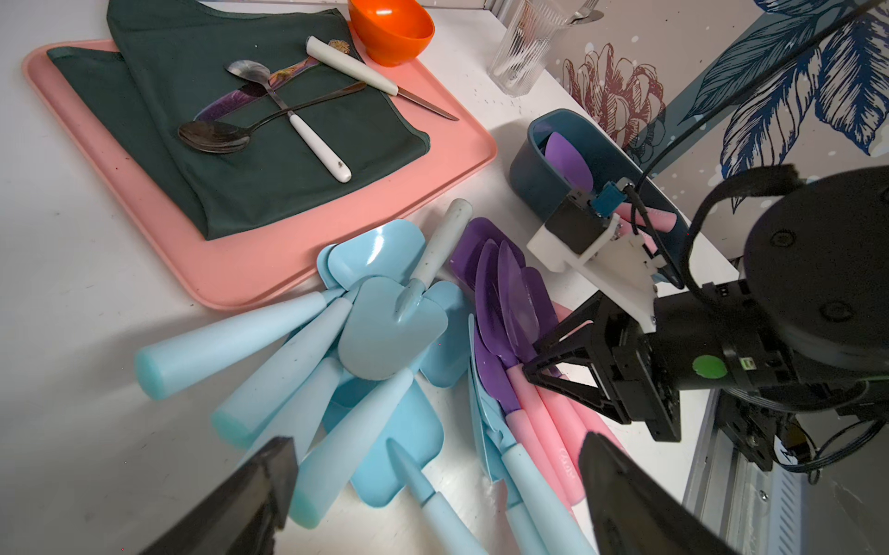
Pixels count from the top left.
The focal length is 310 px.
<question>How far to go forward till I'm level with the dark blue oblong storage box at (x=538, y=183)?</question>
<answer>Around 32.0 cm forward.</answer>
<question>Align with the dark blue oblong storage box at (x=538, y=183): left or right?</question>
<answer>I'm going with right.</answer>
